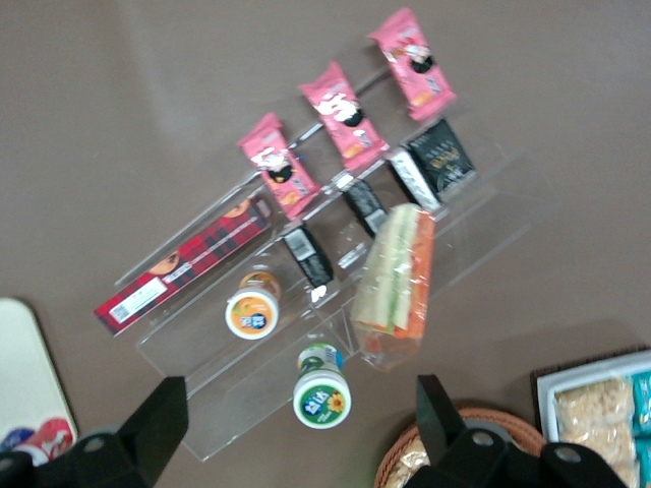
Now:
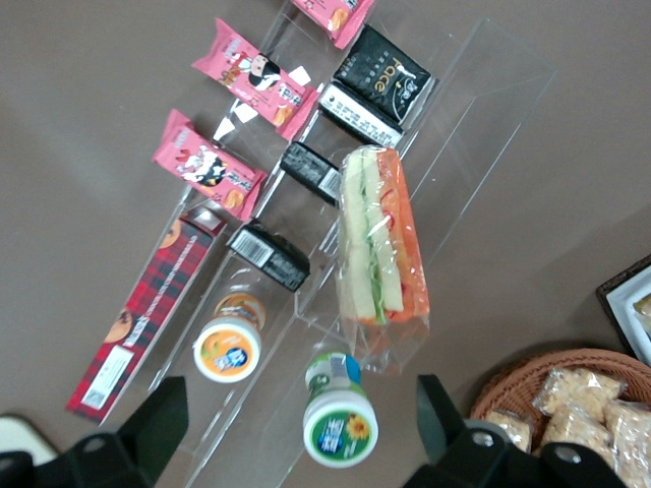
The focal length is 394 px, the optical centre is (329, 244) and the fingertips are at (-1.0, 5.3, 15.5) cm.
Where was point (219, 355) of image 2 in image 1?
[245, 315]
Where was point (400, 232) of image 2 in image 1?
[419, 276]
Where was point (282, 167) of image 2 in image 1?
[344, 193]
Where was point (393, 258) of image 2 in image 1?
[408, 292]
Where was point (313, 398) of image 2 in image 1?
[310, 370]
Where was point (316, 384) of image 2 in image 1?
[311, 363]
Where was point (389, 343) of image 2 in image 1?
[381, 350]
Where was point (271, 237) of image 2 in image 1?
[313, 240]
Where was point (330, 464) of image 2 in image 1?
[306, 422]
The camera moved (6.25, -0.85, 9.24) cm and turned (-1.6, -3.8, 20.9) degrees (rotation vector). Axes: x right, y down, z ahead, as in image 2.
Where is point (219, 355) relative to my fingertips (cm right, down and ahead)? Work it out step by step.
Same point in image 1: (245, 315)
Lens distortion: small
Corrected for the turn = (245, 315) rotated by (1.6, 3.8, -20.9) degrees = (300, 324)
Shift in x = 300 - 219 = 81 px
Pixels from centre = 300 - 329 = -29 px
Depth = (focal length · move right - pixels from centre · move ahead) / shift = (394 · 6.25 - (-29) · 9.24) / 81 = (2462.5 - (-267.96)) / 81 = 2730.46 / 81 = 33.7 cm
Right of the camera = (x - centre x) · depth / focal length = (219 - 329) · 33.7 / 394 = -9.4 cm
Down from the camera = (y - centre y) · depth / focal length = (355 - 244) · 33.7 / 394 = 9.5 cm
Offset = (right, down, depth) - fingertips = (-9.4, 9.5, 33.7) - (-1.0, 5.3, 15.5) = (-8.4, 4.2, 18.2) cm
Between the fingers? no
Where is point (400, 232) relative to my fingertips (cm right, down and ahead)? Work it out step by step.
Same point in image 1: (419, 276)
Lens distortion: small
Corrected for the turn = (419, 276) rotated by (1.6, 3.8, -20.9) degrees = (450, 226)
Shift in x = 450 - 400 = 50 px
Pixels from centre = 450 - 329 = 121 px
Depth = (focal length · move right - pixels from centre · move ahead) / shift = (394 · 6.25 - 121 · 9.24) / 50 = (2462.5 - 1118.04) / 50 = 1344.46 / 50 = 26.9 cm
Right of the camera = (x - centre x) · depth / focal length = (400 - 329) · 26.9 / 394 = 4.8 cm
Down from the camera = (y - centre y) · depth / focal length = (232 - 244) · 26.9 / 394 = -0.8 cm
Offset = (right, down, depth) - fingertips = (4.8, -0.8, 26.9) - (-1.0, 5.3, 15.5) = (5.8, -6.1, 11.4) cm
Between the fingers? no
